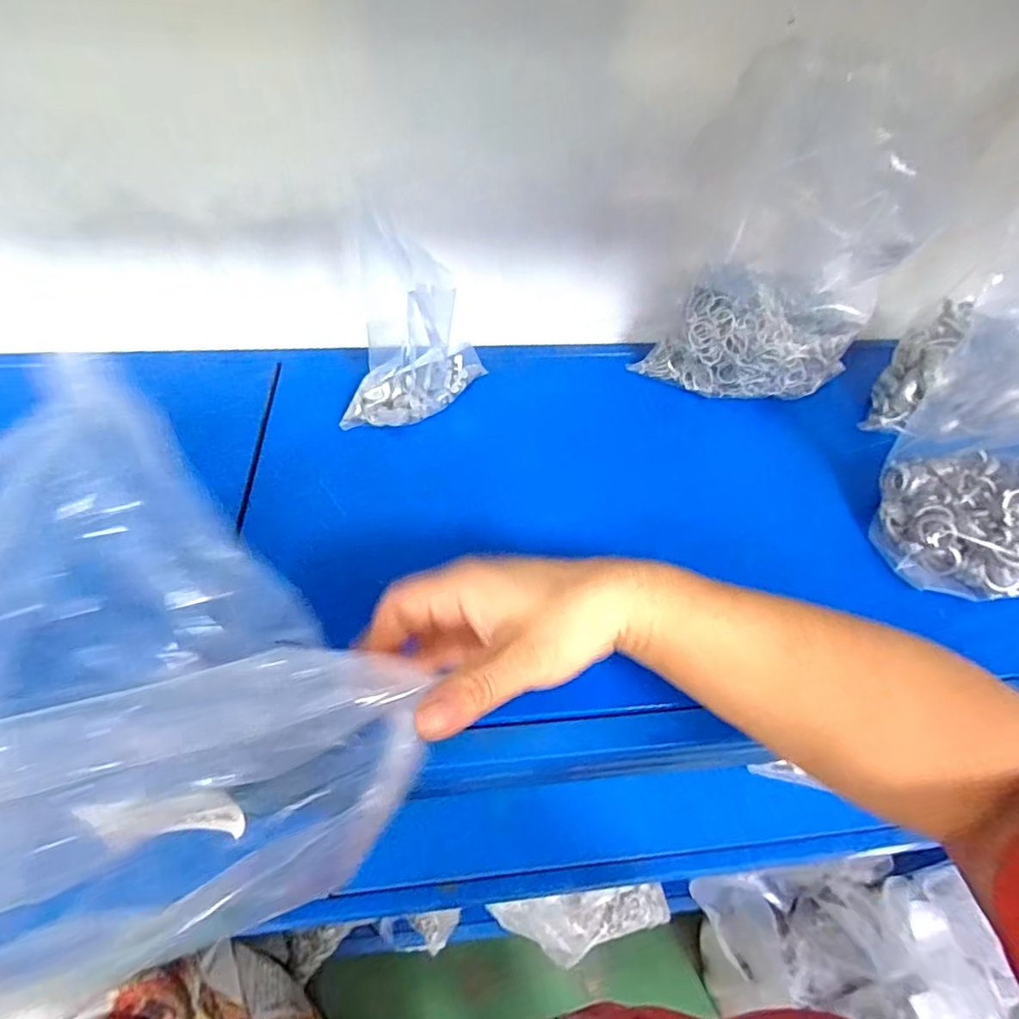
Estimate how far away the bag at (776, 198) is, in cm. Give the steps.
Edges: (860, 56), (744, 398)
Actual size ≈ 30.2 cm
Size in the image = √((860 − 744)² + (398 − 56)²) = 361 px
Focal length ≈ 600 px
Distance from the camera = focal length × actual size ÷ size in the image = 600 × 30.2 ÷ 361 = 50.2 cm
